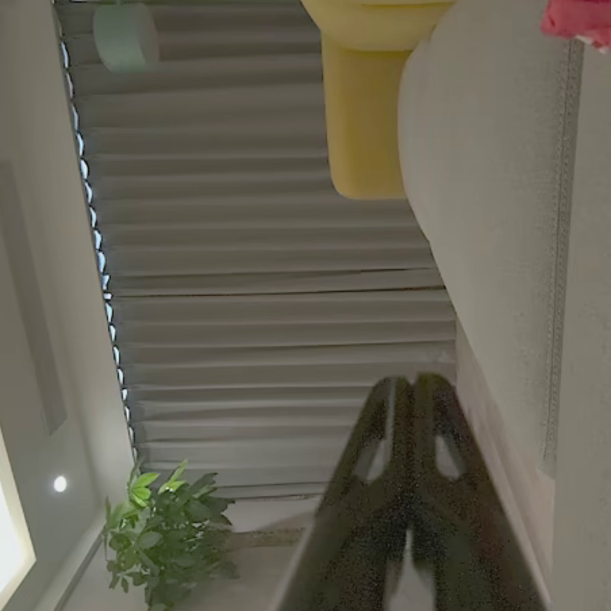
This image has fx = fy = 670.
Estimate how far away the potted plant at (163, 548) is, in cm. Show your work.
True size ≈ 54.6 cm
Edge pixels: (106, 557), (226, 539)
Apparent size = √((226 − 106)² + (557 − 539)²) = 121 px
Distance = focal length × true size / apparent size = 670 × 54.6 / 121 = 302.3 cm
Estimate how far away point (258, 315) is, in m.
3.029
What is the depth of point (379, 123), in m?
1.992
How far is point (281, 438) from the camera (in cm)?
328.8
